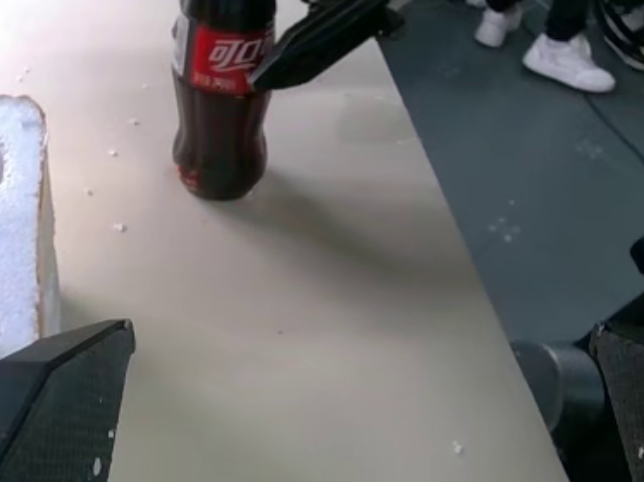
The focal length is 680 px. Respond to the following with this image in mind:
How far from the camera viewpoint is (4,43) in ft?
1.509

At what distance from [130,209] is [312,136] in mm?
136

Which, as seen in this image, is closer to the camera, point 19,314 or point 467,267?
point 19,314

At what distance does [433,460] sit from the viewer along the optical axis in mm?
297

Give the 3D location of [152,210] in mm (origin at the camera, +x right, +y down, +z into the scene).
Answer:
(-93, -16, 373)

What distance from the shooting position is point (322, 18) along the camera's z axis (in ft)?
1.070

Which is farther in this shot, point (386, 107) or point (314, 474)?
point (386, 107)

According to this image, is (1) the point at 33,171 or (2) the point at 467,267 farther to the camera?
(2) the point at 467,267

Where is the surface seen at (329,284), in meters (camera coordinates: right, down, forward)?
(0.004, 0.024, 0.360)

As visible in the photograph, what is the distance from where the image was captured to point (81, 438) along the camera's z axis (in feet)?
0.257

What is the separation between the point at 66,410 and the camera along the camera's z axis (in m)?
0.075

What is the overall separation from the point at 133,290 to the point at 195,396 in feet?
0.224

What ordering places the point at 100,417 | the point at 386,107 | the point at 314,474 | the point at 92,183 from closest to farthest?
the point at 100,417 → the point at 314,474 → the point at 92,183 → the point at 386,107

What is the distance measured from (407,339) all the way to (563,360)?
0.160m

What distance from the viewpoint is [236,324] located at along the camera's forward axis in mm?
330

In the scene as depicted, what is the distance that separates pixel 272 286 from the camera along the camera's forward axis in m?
0.352

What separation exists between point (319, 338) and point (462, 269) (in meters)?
0.103

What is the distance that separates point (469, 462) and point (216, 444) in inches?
4.48

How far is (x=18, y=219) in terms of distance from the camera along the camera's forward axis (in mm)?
221

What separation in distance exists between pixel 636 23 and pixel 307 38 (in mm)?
201

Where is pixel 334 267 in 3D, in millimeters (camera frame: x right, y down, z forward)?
(7, 15, 370)

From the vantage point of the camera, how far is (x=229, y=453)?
280mm

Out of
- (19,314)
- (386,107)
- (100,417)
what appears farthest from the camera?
(386,107)
